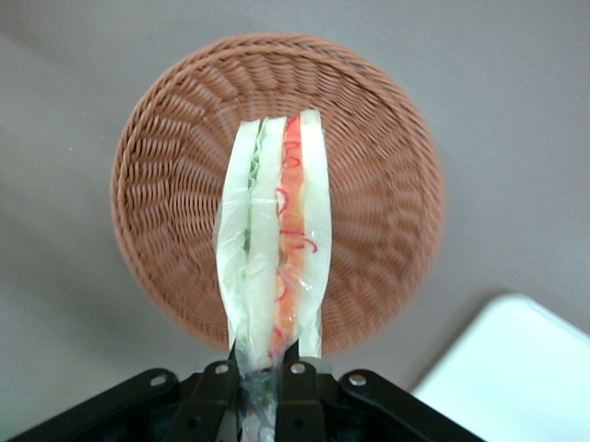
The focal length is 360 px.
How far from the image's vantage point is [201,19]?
13.00 inches

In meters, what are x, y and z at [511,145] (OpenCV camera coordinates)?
(0.204, -0.077, 0.340)

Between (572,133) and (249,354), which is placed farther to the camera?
(572,133)

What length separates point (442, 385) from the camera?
15.90 inches

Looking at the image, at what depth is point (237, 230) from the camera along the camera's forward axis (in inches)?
6.19

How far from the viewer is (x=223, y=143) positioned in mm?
342

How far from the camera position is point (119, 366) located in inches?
16.80

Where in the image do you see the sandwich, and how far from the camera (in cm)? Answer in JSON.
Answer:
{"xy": [277, 250], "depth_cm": 15.2}

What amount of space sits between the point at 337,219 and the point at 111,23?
0.285 meters

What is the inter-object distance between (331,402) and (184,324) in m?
0.269

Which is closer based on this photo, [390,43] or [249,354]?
[249,354]

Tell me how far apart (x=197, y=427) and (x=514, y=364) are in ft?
1.374

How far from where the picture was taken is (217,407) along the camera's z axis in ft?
0.299

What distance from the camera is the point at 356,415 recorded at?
104mm

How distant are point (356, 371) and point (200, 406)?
0.048m

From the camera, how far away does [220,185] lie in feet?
1.139

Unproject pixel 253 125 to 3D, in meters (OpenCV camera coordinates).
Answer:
(-0.024, -0.055, 0.197)

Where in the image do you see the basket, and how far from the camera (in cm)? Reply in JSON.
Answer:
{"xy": [378, 184], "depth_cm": 34.2}

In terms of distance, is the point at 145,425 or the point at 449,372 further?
the point at 449,372
